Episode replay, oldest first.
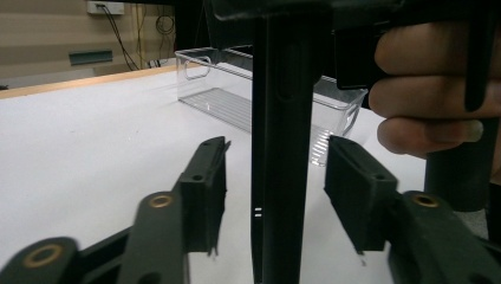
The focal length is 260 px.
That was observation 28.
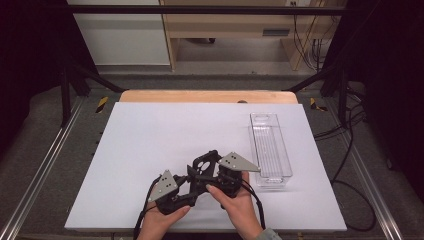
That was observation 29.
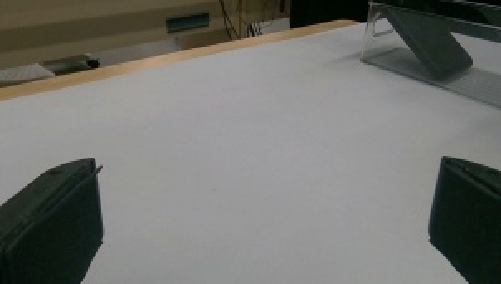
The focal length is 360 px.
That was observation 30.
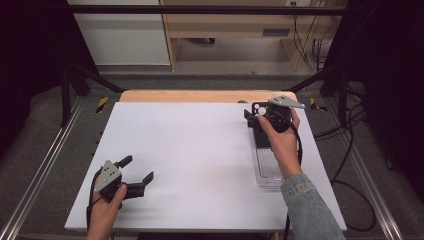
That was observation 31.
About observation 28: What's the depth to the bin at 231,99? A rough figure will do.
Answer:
340 millimetres.
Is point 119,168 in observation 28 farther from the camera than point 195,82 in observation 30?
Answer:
No.
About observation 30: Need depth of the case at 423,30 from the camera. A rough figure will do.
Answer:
405 millimetres.
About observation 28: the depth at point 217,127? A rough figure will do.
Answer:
342 millimetres.
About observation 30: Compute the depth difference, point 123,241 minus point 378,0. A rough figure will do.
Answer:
-234 millimetres.
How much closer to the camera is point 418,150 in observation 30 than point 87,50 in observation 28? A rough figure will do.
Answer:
1016 millimetres.
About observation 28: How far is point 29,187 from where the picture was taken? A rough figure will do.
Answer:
211 millimetres.
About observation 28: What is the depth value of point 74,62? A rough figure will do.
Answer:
1296 millimetres.
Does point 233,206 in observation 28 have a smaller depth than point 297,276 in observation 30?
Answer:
No.
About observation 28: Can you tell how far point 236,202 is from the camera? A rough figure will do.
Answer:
226 millimetres.
